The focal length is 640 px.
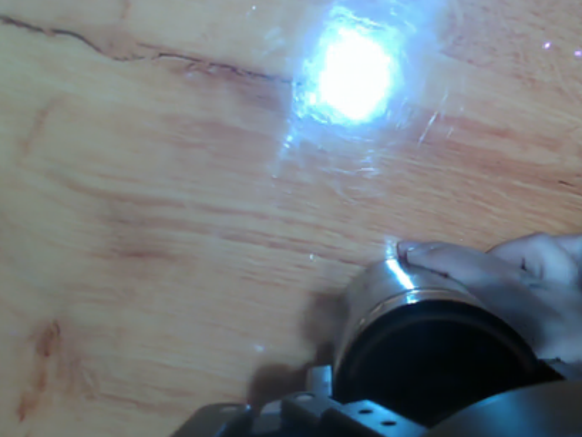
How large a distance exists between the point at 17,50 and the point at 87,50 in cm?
3.2

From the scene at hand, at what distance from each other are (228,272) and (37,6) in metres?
0.150

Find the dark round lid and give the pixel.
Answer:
(431, 372)

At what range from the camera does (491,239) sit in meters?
0.296

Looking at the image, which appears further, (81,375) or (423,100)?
(81,375)

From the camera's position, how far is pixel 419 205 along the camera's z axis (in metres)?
0.297

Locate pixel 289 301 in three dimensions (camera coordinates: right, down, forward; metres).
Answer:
(-0.001, 0.039, 0.305)

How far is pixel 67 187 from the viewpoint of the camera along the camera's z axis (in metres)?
0.309

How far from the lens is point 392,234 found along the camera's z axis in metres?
0.299

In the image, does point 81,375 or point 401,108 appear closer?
point 401,108

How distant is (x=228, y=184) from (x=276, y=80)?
0.174 feet

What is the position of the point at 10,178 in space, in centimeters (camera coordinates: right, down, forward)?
(-13.1, -1.9, 31.1)

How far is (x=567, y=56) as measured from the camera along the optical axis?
28.8cm

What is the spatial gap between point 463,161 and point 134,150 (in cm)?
15.3

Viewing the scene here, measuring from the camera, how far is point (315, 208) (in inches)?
11.85

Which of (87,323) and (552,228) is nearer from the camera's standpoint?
(552,228)

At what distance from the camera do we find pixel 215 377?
0.310m

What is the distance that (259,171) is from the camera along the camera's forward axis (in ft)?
0.991
